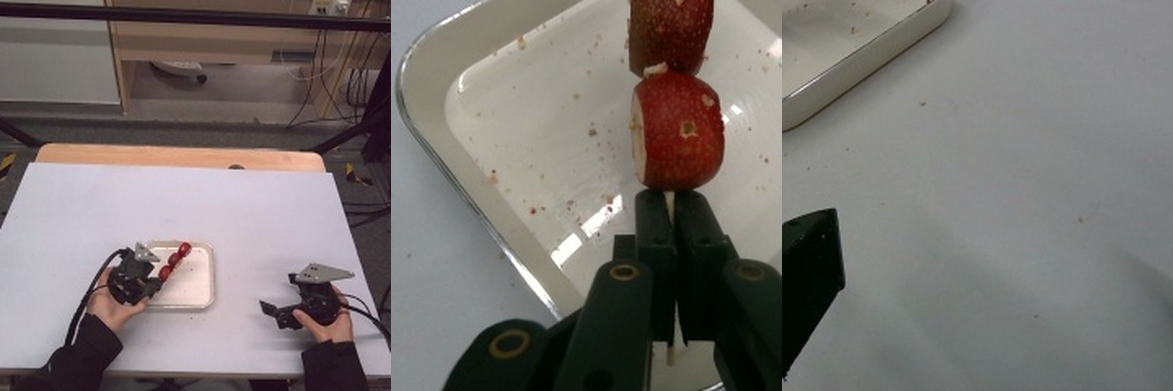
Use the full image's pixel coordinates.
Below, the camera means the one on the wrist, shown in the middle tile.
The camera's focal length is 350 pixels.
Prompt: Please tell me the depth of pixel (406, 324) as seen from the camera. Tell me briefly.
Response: Pixel (406, 324) sits about 0.119 metres away.

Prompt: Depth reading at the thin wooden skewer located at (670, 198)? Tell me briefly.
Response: 0.093 metres from the camera.

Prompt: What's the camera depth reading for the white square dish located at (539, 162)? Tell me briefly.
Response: Close to 0.131 metres.

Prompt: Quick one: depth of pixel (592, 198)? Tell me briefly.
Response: It's 0.126 metres away.

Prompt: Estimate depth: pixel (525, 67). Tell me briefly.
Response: About 0.144 metres.

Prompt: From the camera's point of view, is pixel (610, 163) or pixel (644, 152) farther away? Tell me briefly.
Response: Farther: pixel (610, 163)

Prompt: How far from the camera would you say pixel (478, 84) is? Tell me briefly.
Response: Around 0.143 metres.

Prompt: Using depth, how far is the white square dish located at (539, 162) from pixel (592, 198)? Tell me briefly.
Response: It's about 0.023 metres.

